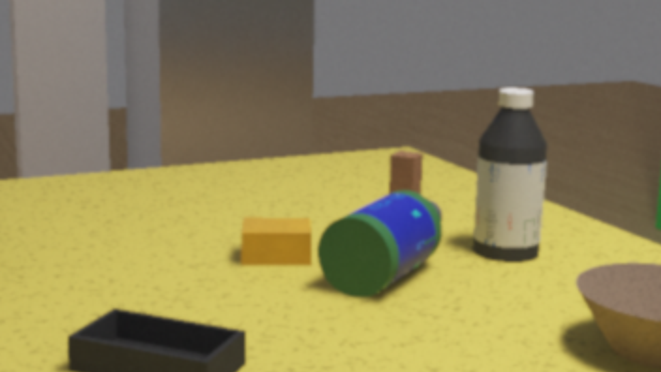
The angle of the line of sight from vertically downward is 76 deg.
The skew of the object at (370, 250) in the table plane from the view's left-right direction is 61 deg.
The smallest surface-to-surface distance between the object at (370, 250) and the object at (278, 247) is 34 mm.
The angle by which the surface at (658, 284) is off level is 58 deg.
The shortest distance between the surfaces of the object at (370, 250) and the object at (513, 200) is 31 mm.
